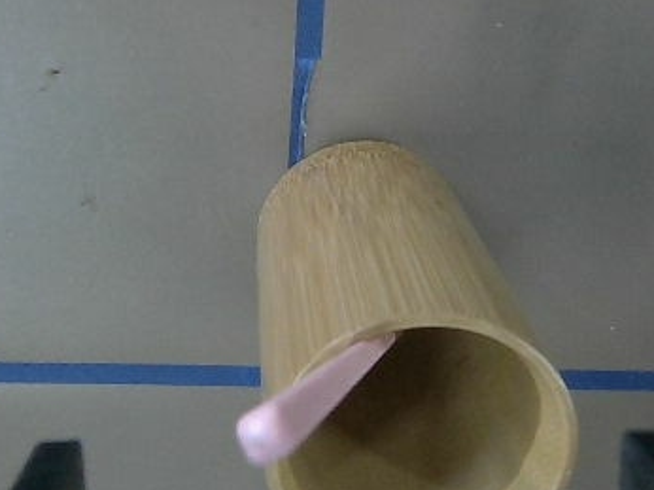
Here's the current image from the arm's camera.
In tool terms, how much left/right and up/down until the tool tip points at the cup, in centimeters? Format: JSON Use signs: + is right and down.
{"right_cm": 3.6, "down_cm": 5.2}

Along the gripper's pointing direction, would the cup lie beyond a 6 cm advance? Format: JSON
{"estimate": true}

